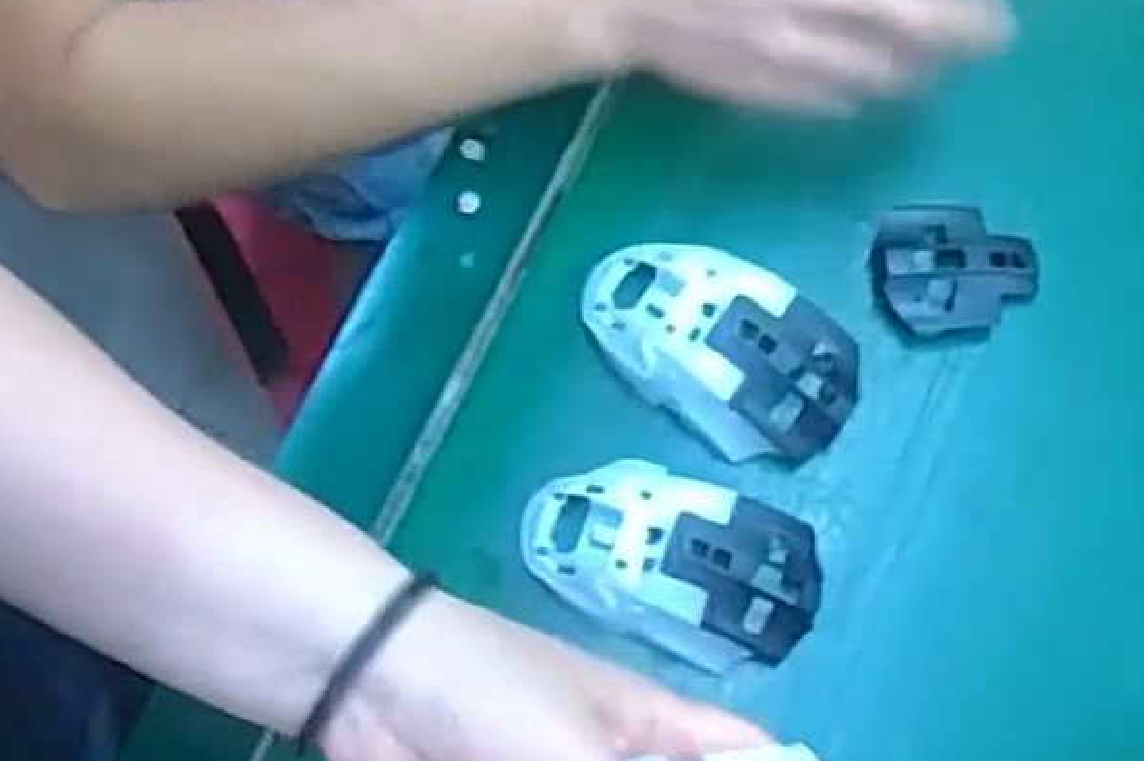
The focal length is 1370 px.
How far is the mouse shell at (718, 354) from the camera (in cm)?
54.7
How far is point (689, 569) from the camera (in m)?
0.515
